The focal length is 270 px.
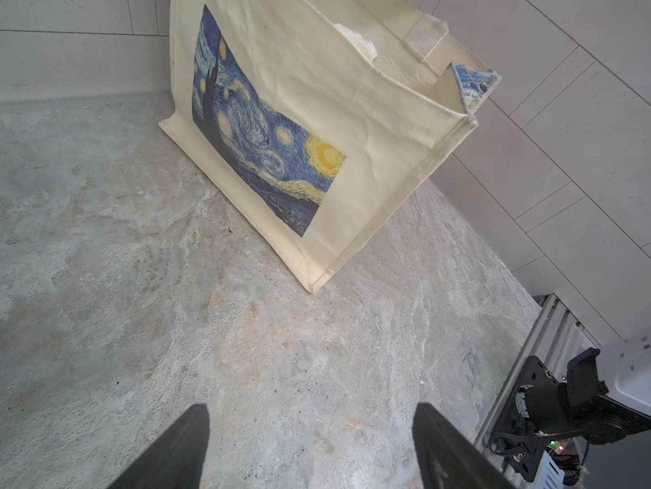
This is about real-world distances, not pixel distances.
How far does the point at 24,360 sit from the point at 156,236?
0.544 ft

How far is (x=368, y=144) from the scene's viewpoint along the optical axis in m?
0.236

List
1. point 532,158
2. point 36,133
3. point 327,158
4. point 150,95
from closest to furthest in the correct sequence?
point 327,158 → point 36,133 → point 150,95 → point 532,158

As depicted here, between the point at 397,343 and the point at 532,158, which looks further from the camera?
the point at 532,158

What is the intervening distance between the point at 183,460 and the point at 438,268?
527 mm

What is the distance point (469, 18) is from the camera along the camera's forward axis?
58.3cm

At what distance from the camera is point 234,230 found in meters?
0.393

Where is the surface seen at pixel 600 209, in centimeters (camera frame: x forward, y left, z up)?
(54.5, -51.9, 6.1)

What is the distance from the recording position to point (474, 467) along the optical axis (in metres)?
0.064

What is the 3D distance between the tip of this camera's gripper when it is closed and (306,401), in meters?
0.257

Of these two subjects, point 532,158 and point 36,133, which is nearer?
point 36,133

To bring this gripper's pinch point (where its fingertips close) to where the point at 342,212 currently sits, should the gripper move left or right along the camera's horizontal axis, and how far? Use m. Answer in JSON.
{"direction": "right", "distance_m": 0.022}

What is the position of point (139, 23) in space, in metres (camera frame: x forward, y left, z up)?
(0.407, 0.278, 0.307)

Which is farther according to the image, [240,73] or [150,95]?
[150,95]

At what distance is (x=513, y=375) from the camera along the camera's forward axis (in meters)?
0.470

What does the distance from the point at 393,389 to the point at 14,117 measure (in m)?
0.611

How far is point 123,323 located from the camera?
282mm

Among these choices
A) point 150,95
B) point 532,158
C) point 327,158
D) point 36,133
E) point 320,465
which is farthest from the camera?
point 532,158

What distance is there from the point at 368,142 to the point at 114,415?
1.081ft

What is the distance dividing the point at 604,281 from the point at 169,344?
78.4 centimetres

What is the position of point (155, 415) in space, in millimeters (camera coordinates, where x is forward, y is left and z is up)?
(255, 168, -158)

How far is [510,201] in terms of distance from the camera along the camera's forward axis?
64.0 centimetres

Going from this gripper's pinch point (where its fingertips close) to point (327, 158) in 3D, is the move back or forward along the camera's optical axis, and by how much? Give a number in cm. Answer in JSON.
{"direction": "forward", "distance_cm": 17.5}

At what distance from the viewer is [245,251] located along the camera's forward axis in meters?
0.384

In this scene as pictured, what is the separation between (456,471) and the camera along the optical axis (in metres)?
0.067

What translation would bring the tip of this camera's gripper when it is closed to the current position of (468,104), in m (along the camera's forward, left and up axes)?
(0.111, -0.106, 0.148)

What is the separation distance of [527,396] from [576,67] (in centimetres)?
52.5
